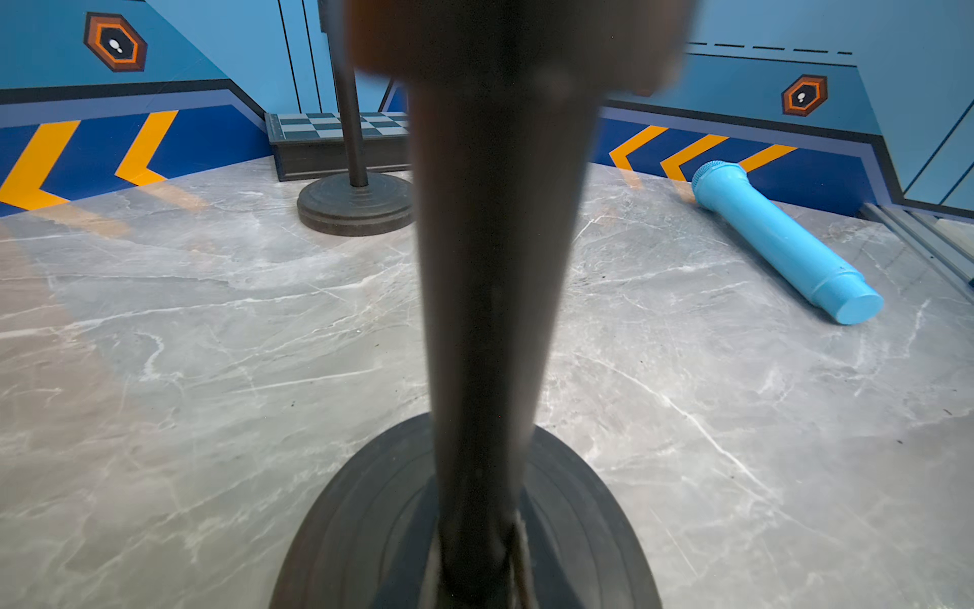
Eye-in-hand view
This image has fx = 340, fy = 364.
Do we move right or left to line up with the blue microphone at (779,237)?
Right.
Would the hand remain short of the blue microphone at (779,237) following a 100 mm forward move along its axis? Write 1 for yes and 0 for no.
1
